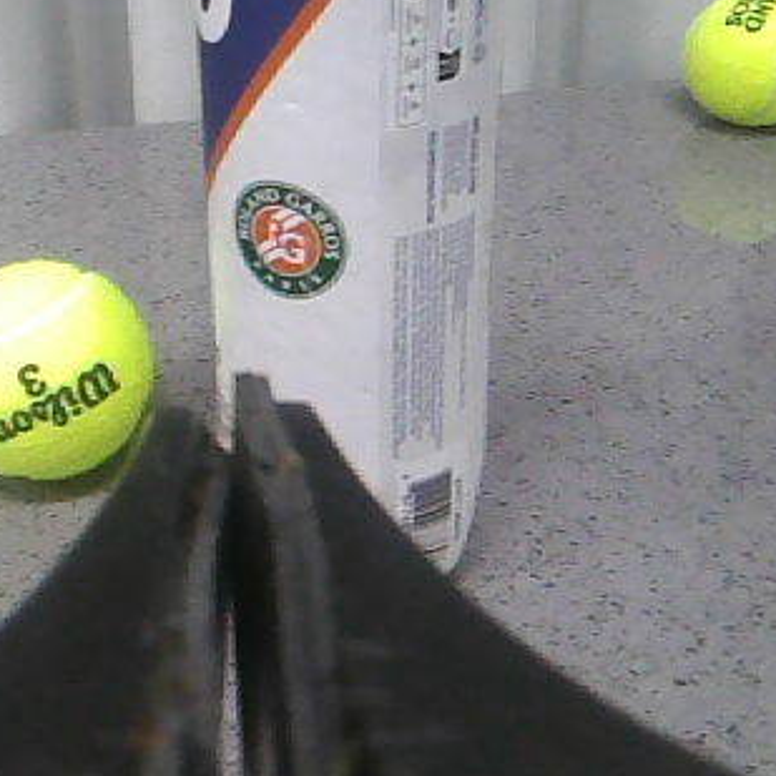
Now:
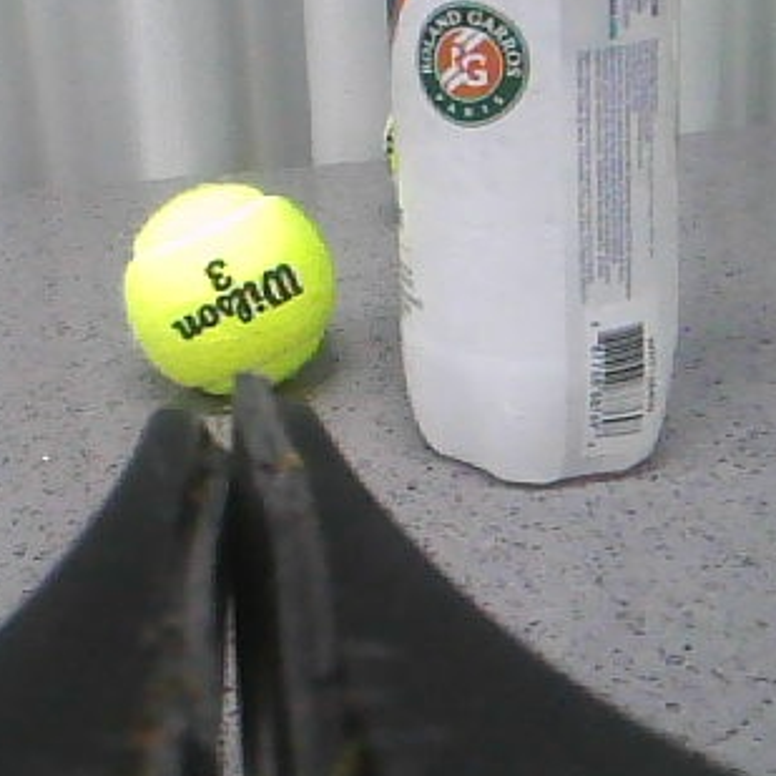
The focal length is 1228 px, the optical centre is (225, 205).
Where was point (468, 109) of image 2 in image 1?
[286, 282]
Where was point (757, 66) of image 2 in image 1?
[574, 21]
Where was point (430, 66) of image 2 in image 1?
[248, 233]
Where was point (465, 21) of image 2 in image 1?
[284, 201]
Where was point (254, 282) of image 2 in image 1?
[69, 386]
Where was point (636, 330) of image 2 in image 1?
[444, 475]
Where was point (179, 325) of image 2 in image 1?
out of view
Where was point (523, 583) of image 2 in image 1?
hidden
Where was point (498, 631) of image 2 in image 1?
on the gripper
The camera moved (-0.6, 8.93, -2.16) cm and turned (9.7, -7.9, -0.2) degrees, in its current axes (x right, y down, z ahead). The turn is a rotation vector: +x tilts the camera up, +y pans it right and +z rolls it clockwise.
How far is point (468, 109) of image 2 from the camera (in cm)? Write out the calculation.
Match in image 1: (286, 282)
Lens distortion: small
Without the rotation = (286, 282) rotated by (-9.7, 7.9, 0.2) degrees = (462, 499)
Shift in y = 499 - 109 = 390 px
Pixels from centre = 499 - 205 = 294 px
Depth = (focal length · move down - pixels from centre · move ahead) / shift = (1228 · 8.93 - 294 · (-2.16)) / 390 = (10966.04 - (-635.04)) / 390 = 11601.08 / 390 = 29.7 cm
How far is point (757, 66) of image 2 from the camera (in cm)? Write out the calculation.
Match in image 1: (574, 21)
Lens distortion: small
Without the rotation = (574, 21) rotated by (-9.7, 7.9, 0.2) degrees = (761, 228)
Shift in y = 228 - 66 = 162 px
Pixels from centre = 228 - 205 = 23 px
Depth = (focal length · move down - pixels from centre · move ahead) / shift = (1228 · 8.93 - 23 · (-2.16)) / 162 = (10966.04 - (-49.68)) / 162 = 11015.72 / 162 = 68.0 cm
